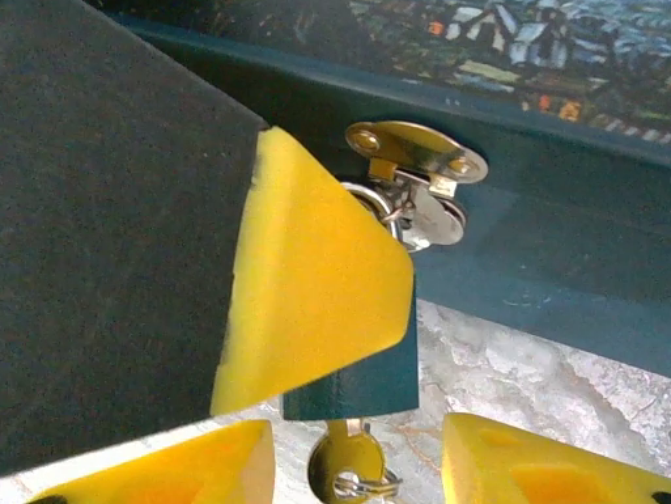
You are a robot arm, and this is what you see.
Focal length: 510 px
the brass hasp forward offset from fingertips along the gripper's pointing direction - 0.7 inches
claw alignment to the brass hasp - Right 0.4 inches, then up 1.9 inches
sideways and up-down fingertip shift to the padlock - Left 0.0 inches, then up 0.5 inches
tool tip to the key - 0.2 inches
